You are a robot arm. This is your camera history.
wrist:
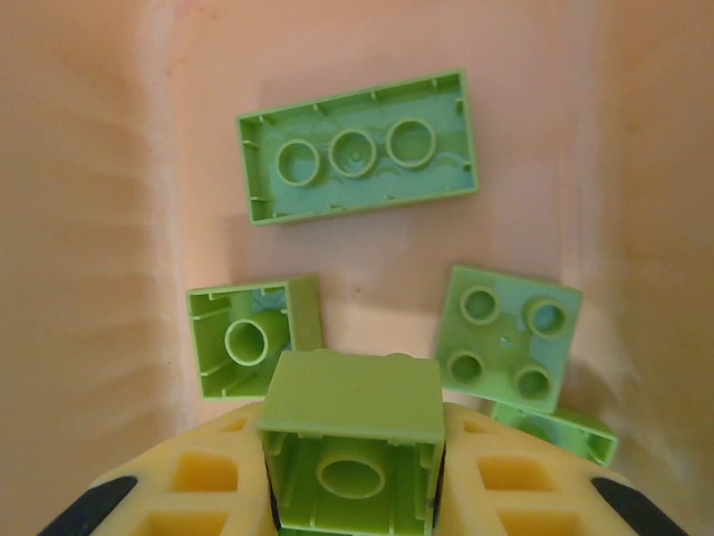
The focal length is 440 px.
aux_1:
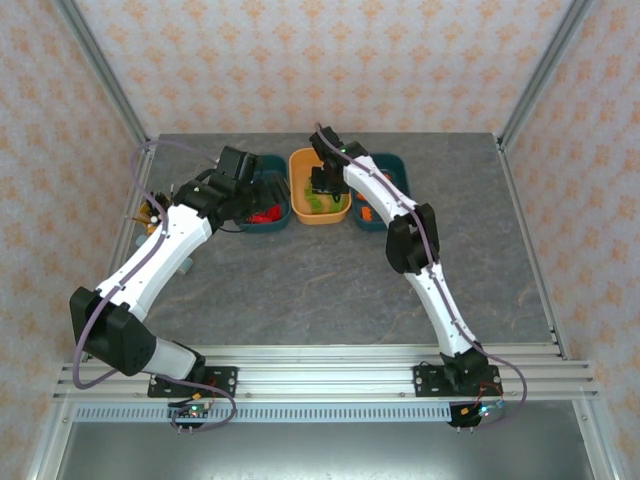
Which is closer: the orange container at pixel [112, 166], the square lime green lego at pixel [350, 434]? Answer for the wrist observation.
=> The square lime green lego, I think.
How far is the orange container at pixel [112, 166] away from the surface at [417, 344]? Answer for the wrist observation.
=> About 11 cm apart.
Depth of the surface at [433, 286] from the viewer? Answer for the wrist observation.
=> Around 13 cm.
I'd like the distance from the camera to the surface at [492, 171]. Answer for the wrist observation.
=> The surface at [492, 171] sits about 12 cm away.
